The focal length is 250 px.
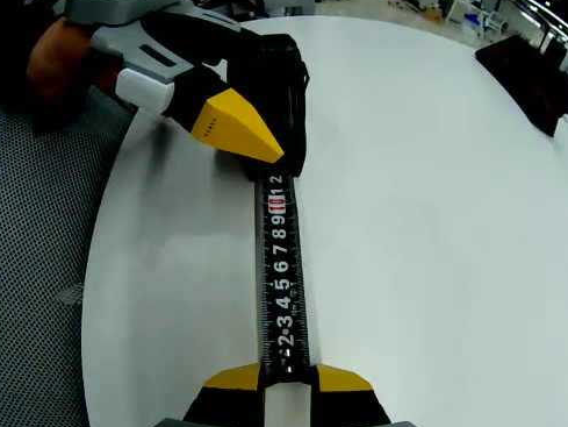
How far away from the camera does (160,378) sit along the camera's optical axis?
0.112 metres

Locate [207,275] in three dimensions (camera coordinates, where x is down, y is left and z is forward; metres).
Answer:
(0.037, 0.047, 0.143)

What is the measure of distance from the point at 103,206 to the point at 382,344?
23.9cm

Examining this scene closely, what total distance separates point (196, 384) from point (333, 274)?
106mm

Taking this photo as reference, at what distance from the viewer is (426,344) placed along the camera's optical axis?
0.375 feet

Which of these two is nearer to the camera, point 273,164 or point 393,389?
point 393,389

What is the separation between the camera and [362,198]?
16.2 centimetres

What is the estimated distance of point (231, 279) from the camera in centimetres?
14.1

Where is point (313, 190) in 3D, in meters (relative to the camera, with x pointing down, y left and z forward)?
(-0.016, -0.020, 0.167)

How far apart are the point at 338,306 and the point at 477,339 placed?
0.345 ft

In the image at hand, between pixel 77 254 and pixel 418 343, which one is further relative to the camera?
pixel 77 254

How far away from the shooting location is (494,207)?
0.155 m

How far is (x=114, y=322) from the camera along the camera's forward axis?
0.129 meters

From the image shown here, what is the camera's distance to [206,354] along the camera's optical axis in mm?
120

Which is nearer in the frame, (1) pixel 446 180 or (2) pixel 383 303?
(2) pixel 383 303

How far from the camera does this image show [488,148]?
188 mm

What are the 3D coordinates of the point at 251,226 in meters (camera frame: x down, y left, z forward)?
(0.008, 0.021, 0.157)

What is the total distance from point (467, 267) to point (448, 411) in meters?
0.101

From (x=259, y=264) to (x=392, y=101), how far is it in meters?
0.204

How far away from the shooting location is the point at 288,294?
0.115 meters

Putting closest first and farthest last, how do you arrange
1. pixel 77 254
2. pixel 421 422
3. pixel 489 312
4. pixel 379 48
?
1. pixel 421 422
2. pixel 489 312
3. pixel 77 254
4. pixel 379 48

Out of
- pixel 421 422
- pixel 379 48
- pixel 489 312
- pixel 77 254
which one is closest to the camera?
pixel 421 422

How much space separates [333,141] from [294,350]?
0.500 feet
